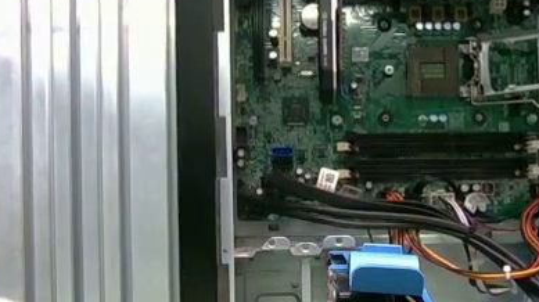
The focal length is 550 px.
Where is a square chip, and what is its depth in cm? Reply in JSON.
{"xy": [435, 71], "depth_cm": 43.5}
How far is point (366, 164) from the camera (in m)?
0.429
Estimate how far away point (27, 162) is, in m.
0.445
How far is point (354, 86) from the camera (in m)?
0.425
